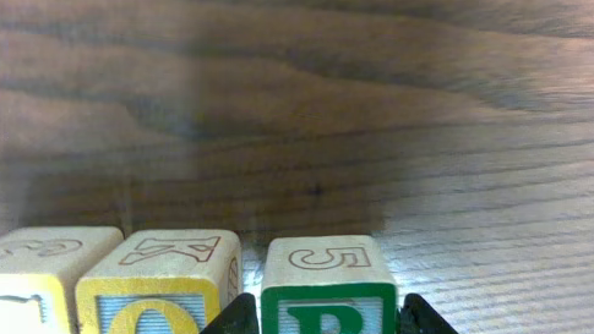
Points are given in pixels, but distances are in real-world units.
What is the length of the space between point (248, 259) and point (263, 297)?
31 mm

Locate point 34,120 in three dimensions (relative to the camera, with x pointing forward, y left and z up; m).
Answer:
(0.109, 0.069, 0.012)

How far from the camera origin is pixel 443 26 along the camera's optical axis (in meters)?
0.104

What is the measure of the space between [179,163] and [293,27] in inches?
1.86

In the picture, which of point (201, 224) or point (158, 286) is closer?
point (158, 286)

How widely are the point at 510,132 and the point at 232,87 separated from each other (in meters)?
0.078

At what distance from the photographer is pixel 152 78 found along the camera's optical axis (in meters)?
0.107

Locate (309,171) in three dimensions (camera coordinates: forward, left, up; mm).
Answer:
(111, -4, -1)

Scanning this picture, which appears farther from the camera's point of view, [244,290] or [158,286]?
[244,290]

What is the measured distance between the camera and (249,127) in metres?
0.109

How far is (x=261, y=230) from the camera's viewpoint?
114 millimetres

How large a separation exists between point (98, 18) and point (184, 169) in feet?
0.142

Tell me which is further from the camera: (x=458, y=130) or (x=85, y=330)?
(x=458, y=130)

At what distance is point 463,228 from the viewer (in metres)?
0.113

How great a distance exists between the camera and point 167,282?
85 millimetres

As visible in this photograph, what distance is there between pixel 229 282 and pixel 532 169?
89 millimetres

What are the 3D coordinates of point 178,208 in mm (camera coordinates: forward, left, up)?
(113, 33, -12)

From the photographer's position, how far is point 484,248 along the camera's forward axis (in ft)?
0.376

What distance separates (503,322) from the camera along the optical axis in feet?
0.390

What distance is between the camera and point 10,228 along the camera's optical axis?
114 millimetres
